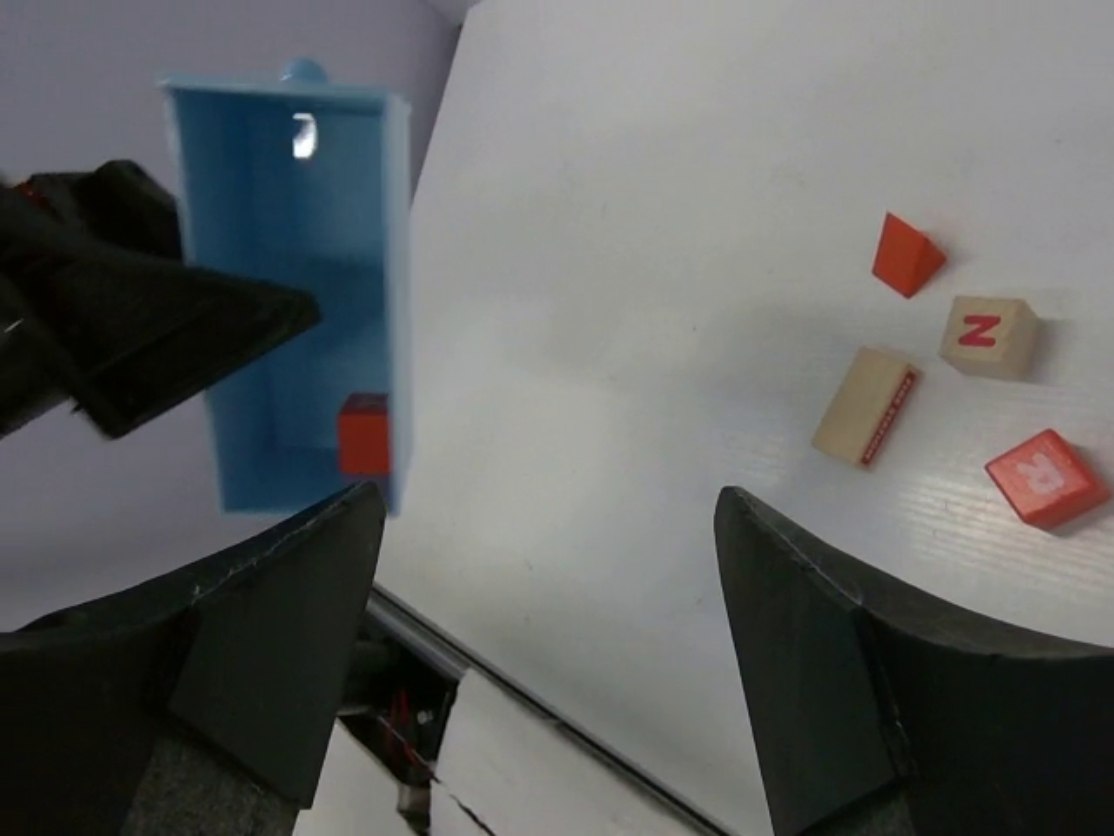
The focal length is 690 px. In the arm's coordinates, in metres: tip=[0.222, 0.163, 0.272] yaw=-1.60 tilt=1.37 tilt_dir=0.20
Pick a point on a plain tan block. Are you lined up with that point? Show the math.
Plain tan block: pixel (860, 417)
Going straight down, the gripper lands at: (976, 604)
Offset right in the picture ≈ -0.031 m
Offset up in the picture ≈ 0.097 m
Picture right, in the arm's axes = (cos(yaw), sin(yaw)) = (cos(-1.60), sin(-1.60)) = (-0.029, -1.000)
Picture up, in the arm's axes = (-sin(yaw), cos(yaw)) = (1.000, -0.029)
Move = offset right * picture right + offset up * picture up = -0.031 * (-0.029, -1.000) + 0.097 * (1.000, -0.029) = (0.098, 0.028) m
New position = tip + move = (0.222, 0.163) + (0.098, 0.028) = (0.320, 0.191) m
Distance to move = sqrt(0.098^2 + 0.028^2) = 0.102 m
Lined up (within 0.02 m)? 0.102 >= 0.02, so no
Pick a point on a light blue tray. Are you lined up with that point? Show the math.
Light blue tray: pixel (291, 164)
Going straight down, the gripper lands at: (976, 604)
Offset right in the picture ≈ -0.119 m
Offset up in the picture ≈ 0.155 m
Picture right, in the arm's axes = (cos(yaw), sin(yaw)) = (cos(-1.60), sin(-1.60)) = (-0.029, -1.000)
Picture up, in the arm's axes = (-sin(yaw), cos(yaw)) = (1.000, -0.029)
Move = offset right * picture right + offset up * picture up = -0.119 * (-0.029, -1.000) + 0.155 * (1.000, -0.029) = (0.158, 0.115) m
New position = tip + move = (0.222, 0.163) + (0.158, 0.115) = (0.380, 0.278) m
Distance to move = sqrt(0.158^2 + 0.115^2) = 0.195 m
Lined up (within 0.02 m)? 0.195 >= 0.02, so no
